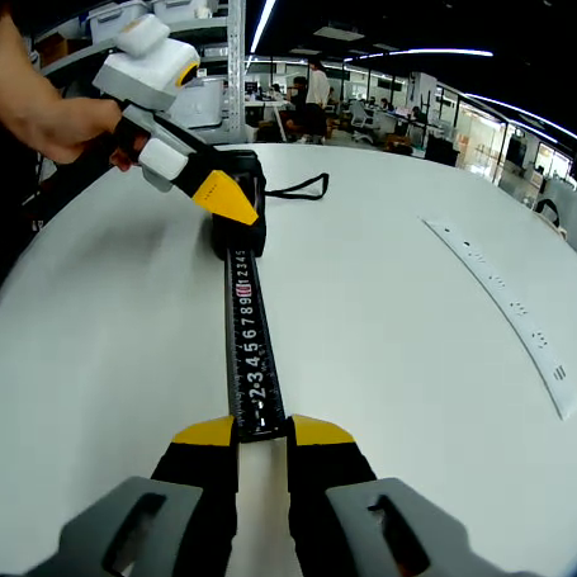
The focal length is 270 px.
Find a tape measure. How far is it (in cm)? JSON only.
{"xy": [254, 392], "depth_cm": 12.5}
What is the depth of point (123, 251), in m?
0.245
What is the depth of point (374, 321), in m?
0.180
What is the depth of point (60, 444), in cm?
10.2
